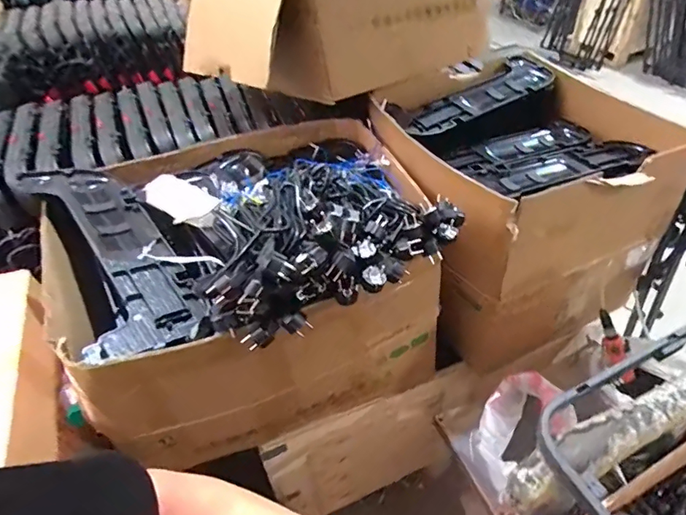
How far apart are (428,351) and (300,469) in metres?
0.454

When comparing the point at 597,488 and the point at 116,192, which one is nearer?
the point at 597,488

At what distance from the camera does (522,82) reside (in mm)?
1191

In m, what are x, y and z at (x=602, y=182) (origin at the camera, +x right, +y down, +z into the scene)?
(0.485, -0.139, 0.810)

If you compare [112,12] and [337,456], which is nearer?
[337,456]

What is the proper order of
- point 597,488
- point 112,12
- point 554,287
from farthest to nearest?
point 112,12 > point 554,287 > point 597,488

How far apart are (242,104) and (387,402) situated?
976 mm

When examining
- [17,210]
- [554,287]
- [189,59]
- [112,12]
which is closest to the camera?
[554,287]

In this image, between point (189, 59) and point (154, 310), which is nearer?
point (154, 310)

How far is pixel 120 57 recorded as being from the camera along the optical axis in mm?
2450

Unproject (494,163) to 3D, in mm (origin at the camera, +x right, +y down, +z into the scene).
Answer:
(350, -216, 1023)

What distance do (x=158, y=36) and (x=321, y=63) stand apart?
156.5cm

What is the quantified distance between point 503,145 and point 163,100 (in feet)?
3.019

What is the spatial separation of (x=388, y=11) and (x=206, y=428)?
1001 mm

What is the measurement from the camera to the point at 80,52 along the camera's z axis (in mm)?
2233

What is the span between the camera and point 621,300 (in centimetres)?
119.1

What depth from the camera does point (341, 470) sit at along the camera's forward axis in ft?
4.250

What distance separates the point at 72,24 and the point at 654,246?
238.1cm

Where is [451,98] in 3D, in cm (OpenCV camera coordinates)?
(27.8, -40.2, 114.4)

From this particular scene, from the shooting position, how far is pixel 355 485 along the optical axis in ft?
4.506

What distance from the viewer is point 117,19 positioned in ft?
7.545

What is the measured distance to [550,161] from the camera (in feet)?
3.272

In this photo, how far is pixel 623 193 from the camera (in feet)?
2.815
